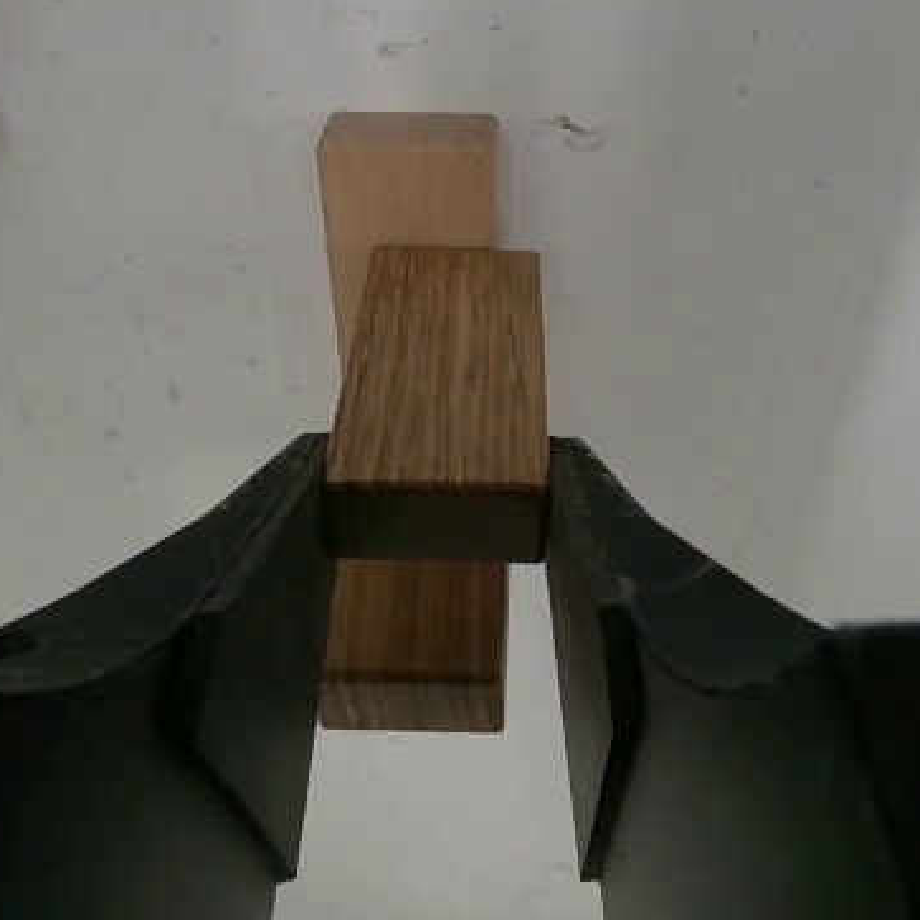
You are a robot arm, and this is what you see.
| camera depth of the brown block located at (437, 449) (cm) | 13 |
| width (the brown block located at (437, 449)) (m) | 0.03 |
